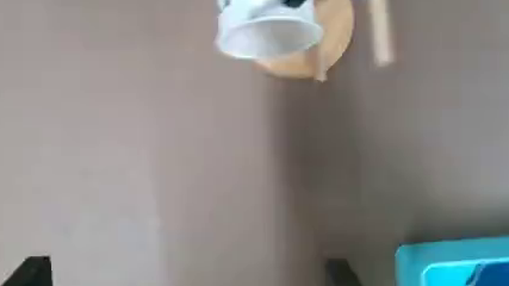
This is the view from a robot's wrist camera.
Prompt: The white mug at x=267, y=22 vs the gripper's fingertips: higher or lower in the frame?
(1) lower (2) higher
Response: 2

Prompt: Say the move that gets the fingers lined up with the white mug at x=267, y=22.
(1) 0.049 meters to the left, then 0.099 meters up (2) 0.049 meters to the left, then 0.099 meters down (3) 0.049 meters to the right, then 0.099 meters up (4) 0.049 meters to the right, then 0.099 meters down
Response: 3

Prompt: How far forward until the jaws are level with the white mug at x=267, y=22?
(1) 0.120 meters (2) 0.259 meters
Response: 2

